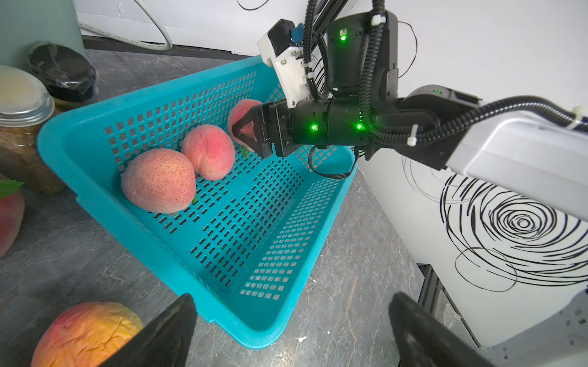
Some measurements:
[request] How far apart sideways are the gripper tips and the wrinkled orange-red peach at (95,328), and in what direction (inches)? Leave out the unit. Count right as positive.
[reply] -6.1
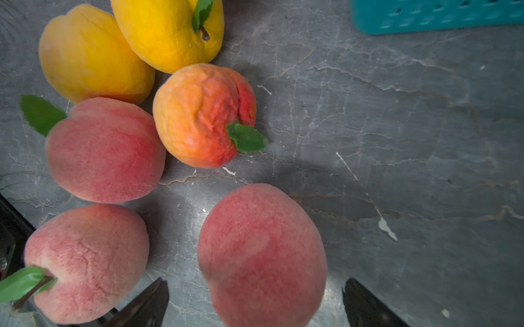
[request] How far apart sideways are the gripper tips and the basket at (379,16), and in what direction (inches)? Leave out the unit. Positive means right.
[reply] +2.9
